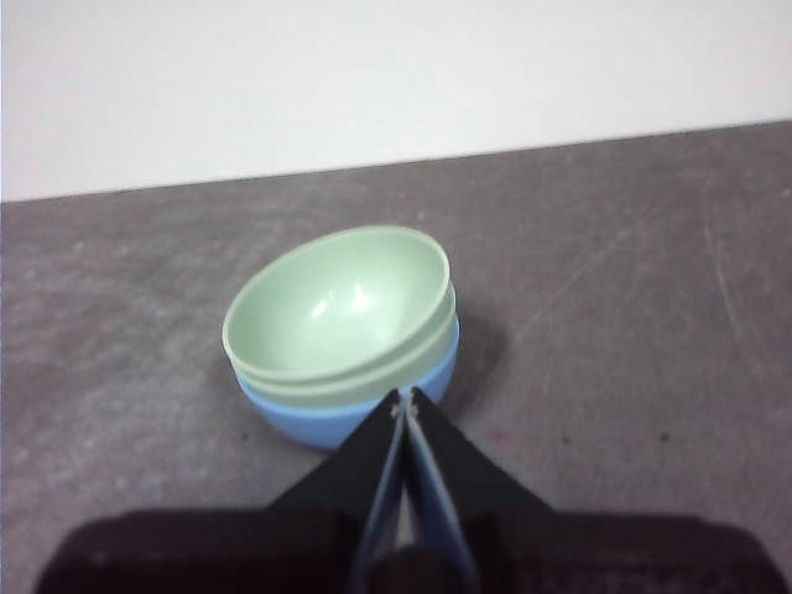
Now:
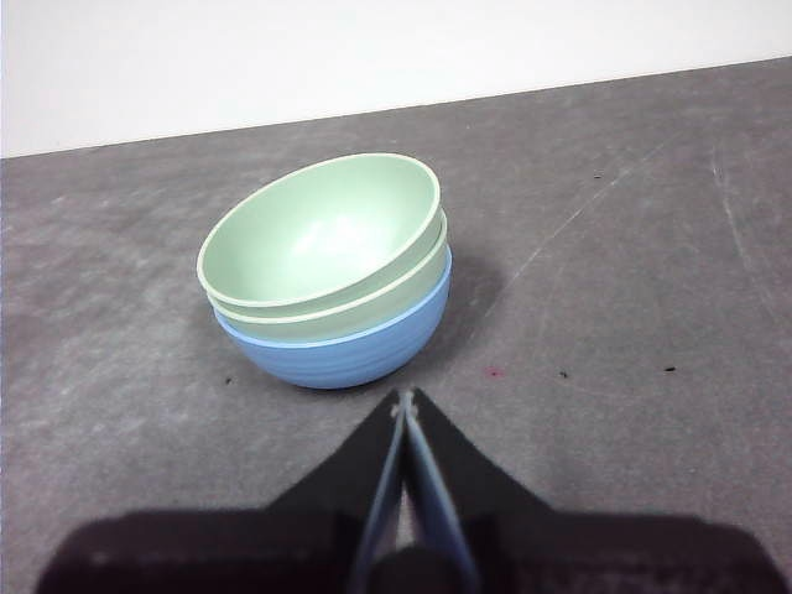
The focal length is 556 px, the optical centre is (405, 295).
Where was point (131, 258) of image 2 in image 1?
[151, 308]
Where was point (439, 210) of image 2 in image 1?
[449, 289]
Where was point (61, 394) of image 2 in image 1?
[85, 446]
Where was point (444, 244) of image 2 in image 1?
[454, 317]
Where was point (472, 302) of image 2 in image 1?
[477, 363]
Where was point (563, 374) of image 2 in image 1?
[564, 440]
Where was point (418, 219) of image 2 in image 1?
[429, 296]
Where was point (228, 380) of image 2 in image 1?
[245, 437]
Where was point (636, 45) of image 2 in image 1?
[634, 107]
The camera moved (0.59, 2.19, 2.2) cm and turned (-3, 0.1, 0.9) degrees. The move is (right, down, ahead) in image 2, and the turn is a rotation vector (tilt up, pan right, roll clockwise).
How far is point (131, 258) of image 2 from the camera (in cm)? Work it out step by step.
In image 1: (151, 308)
Lens distortion: small
Corrected for the turn = (151, 308) rotated by (3, -0.1, -0.9) degrees = (150, 283)
Parallax in y = 283 - 258 = 25 px
Pixels from centre = 283 - 295 = -12 px
Depth = (focal length * move down - pixels from centre * move ahead) / parallax = (556 * 2.19 - (-12) * 2.2) / 25 = (1217.64 - (-26.4)) / 25 = 1244.04 / 25 = 49.8 cm
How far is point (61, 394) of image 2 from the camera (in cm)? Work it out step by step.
In image 1: (85, 446)
Lens distortion: small
Corrected for the turn = (85, 446) rotated by (3, -0.1, -0.9) degrees = (90, 420)
Parallax in x = 90 - 61 = 29 px
Pixels from centre = 90 - 405 = -315 px
Depth = (focal length * move right - pixels from centre * move ahead) / parallax = (556 * 0.59 - (-315) * 2.2) / 29 = (328.04 - (-693)) / 29 = 1021.04 / 29 = 35.2 cm
